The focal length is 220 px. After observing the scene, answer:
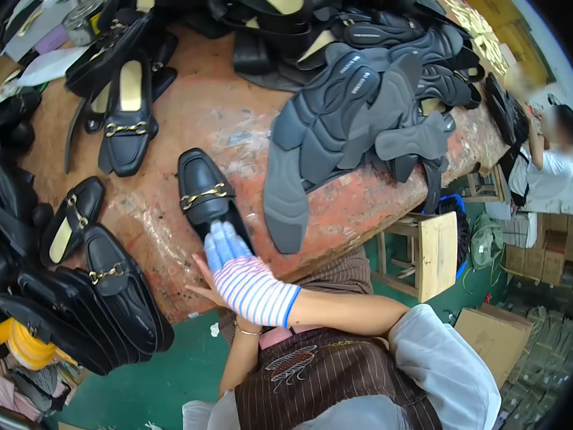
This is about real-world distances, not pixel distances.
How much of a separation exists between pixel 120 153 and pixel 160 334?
315mm

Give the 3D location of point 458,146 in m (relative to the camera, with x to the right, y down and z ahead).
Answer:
(0.501, -0.199, 0.471)

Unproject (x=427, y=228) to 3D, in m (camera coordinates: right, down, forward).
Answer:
(0.521, 0.047, 0.692)

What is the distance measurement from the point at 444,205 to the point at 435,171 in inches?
33.04

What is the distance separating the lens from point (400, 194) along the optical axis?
0.431m

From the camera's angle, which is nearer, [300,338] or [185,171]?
[185,171]

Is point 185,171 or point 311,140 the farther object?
point 311,140

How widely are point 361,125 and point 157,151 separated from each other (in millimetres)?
370

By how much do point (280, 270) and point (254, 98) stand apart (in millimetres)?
319

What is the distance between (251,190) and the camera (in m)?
0.374

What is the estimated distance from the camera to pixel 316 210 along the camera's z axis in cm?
40.0

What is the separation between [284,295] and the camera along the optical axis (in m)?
0.261

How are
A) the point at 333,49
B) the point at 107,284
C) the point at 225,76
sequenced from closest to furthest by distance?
the point at 107,284 → the point at 333,49 → the point at 225,76

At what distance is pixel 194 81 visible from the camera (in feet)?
1.118

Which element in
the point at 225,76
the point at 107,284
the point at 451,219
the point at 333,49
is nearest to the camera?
the point at 107,284

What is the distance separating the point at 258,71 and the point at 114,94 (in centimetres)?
26.8

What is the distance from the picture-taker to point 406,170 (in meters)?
0.399

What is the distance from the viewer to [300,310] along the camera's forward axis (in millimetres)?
253

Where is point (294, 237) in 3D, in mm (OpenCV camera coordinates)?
(14, 38, 387)

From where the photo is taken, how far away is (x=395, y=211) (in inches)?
16.99

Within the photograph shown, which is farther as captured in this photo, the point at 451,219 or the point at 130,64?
the point at 451,219

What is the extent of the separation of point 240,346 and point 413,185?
19.34 inches

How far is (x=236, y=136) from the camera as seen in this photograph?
14.48 inches
